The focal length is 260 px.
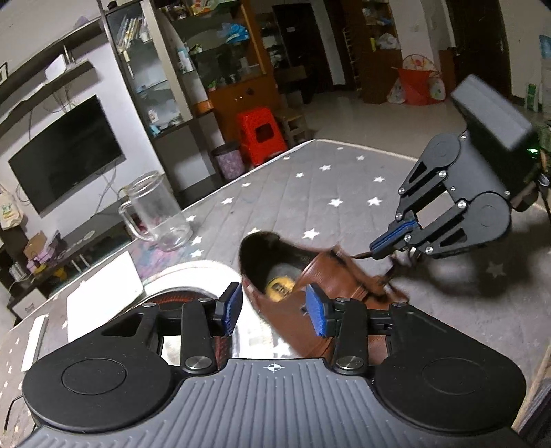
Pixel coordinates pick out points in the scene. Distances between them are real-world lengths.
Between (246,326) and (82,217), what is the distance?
2389 millimetres

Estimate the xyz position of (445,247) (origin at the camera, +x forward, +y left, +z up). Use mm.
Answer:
(184, -147, -18)

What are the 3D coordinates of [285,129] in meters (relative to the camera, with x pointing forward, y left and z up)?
(2.292, -0.105, 0.902)

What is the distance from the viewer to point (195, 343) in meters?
0.071

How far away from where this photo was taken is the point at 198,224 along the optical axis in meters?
0.508

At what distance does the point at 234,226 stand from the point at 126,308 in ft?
0.801

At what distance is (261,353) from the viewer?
0.252 meters

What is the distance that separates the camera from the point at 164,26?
4.912 ft

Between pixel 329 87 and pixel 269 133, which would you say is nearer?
pixel 269 133

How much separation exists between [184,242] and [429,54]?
410.6cm

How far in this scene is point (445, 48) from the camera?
258.3cm

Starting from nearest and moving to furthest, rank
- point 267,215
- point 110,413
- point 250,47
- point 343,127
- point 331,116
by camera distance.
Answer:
1. point 110,413
2. point 267,215
3. point 250,47
4. point 343,127
5. point 331,116

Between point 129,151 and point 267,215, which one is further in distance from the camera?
point 129,151

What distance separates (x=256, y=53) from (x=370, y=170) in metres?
2.370

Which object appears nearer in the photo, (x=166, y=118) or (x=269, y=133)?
(x=166, y=118)

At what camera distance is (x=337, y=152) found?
602 millimetres

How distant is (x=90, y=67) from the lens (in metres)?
1.367

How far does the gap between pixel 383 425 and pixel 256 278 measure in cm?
24.3

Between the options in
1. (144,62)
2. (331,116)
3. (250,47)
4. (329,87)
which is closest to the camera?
(144,62)

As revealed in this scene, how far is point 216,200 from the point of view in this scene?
57.1 cm

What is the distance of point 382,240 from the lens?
0.251 metres

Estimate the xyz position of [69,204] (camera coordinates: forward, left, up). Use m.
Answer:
(1.779, 1.858, 0.197)

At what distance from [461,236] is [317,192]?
0.318 m
